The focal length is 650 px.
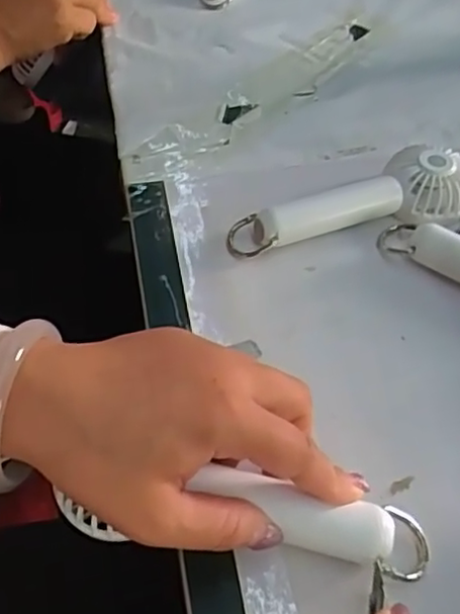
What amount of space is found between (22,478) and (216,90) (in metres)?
0.339

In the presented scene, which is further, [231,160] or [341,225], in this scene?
[231,160]

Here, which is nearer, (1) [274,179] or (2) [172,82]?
(1) [274,179]

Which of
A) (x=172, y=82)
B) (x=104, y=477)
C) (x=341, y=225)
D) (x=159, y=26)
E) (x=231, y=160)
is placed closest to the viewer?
(x=104, y=477)

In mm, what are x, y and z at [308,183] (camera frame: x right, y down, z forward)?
(54, -84, 442)

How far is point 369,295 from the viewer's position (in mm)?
388

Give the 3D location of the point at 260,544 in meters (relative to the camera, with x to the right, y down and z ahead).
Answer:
(0.012, 0.098, 0.274)

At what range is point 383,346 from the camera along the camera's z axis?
36.7 cm

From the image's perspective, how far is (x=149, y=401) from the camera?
240 mm

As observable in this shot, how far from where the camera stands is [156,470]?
24.0cm

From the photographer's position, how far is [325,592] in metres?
0.283

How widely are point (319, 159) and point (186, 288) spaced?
6.00 inches

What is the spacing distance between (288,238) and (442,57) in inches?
10.64

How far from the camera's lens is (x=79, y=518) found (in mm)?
281

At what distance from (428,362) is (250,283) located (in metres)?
0.108

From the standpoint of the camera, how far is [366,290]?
0.390 m

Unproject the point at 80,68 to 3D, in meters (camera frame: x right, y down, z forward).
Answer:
(-0.340, -0.543, 1.437)

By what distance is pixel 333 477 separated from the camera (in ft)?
0.900

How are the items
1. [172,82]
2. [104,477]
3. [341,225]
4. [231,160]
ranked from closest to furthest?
[104,477], [341,225], [231,160], [172,82]

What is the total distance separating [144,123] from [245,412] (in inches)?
11.23

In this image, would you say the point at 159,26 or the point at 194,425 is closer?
the point at 194,425

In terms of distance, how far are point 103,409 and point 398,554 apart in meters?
0.148

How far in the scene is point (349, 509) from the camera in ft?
0.925
